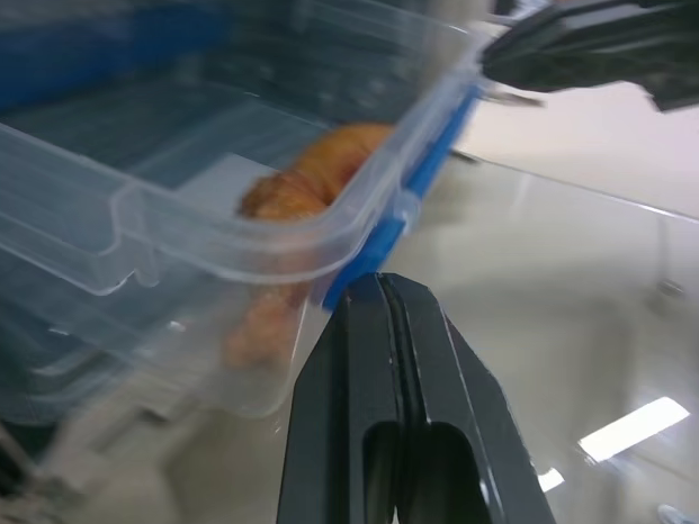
1. How far apart are the spot at pixel <598, 68> and the spot at pixel <627, 457> in real space, point to point? Report lengths in cm. Just the number.
13.3
2. Camera-to-spot at pixel <656, 100> range? Report lengths in cm. Just the number.
15.8
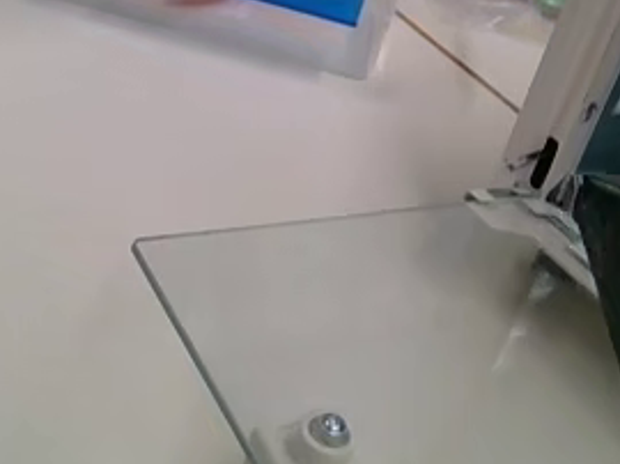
3. How far apart are the spot at pixel <102, 290> and the spot at pixel <458, 31> in real space, point to point? Report lengths in cm. Just the number.
33.6
4. Camera-to-spot at pixel <102, 290> range? Report lengths in cm. Just the number.
26.7
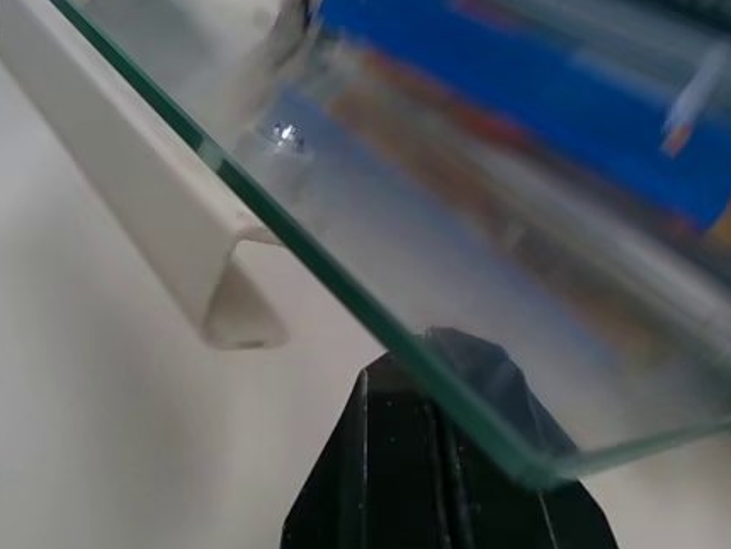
5. How far apart are the spot at pixel <357, 403> and the spot at pixel <419, 473> in real space, point to point? Report lengths in cm. Just the number.
1.1
6. Camera-to-spot at pixel <510, 512> range? Report lengths in cm. Just the number.
6.1
